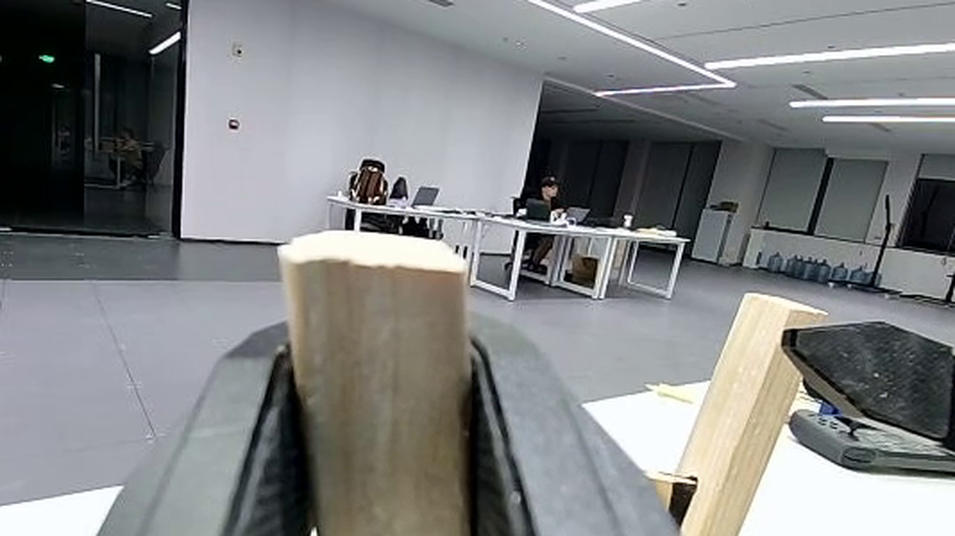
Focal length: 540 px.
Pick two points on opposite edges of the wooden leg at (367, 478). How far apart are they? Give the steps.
Physical span ≈ 2.2 cm
Opposite edges: (314, 482), (467, 473)
Span in the image = sqrt((467 - 314)^2 + (482 - 473)^2) = 153 px
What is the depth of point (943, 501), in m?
0.583
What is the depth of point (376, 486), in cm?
7.7
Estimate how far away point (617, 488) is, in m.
0.061
